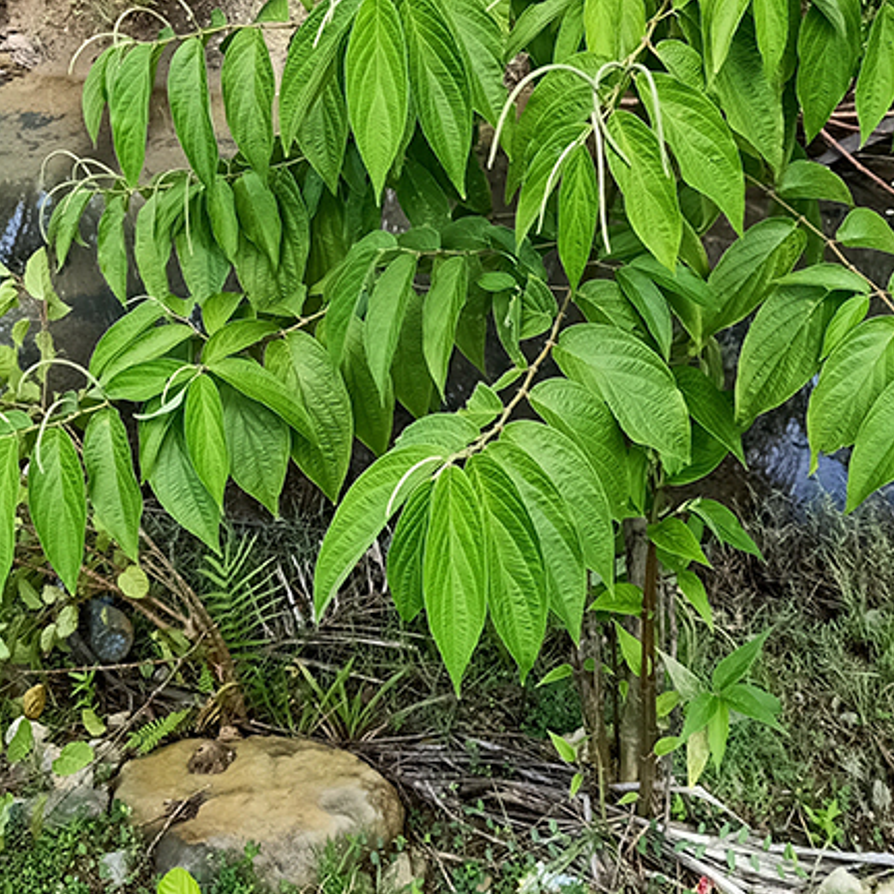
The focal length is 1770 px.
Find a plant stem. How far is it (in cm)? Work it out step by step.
Pixel: (648, 683)
Endpoints: (646, 820), (650, 543)
Span in the image = √((650 - 646)² + (820 - 543)²) = 277 px
Actual span ≈ 27.1 cm
Distance from the camera = focal length · actual span / span in the image = 1770 · 27.1 / 277 = 173.2 cm
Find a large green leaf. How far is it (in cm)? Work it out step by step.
Pixel: (456, 570)
Endpoints: (454, 466), (458, 692)
Span in the image = √((458 - 454)² + (692 - 466)²) = 226 px
Actual span ≈ 13.8 cm
Distance from the camera = focal length · actual span / span in the image = 1770 · 13.8 / 226 = 108.1 cm
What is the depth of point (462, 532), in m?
1.089
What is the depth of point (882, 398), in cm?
124.6
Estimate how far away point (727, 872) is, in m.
1.803
